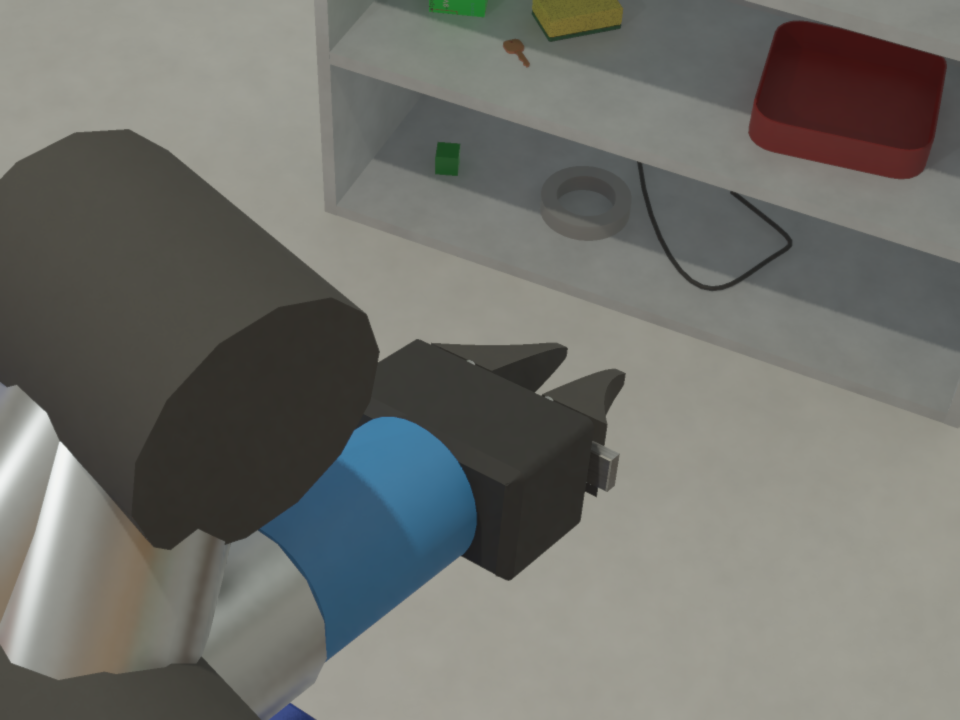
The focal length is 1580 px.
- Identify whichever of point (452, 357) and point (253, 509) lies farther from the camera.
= point (452, 357)
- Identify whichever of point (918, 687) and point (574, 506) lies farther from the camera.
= point (918, 687)
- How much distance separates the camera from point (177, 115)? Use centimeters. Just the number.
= 215
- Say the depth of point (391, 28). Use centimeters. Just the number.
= 187
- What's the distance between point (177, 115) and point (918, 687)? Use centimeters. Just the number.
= 122
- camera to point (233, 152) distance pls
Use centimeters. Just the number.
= 210
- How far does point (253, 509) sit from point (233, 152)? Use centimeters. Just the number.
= 174
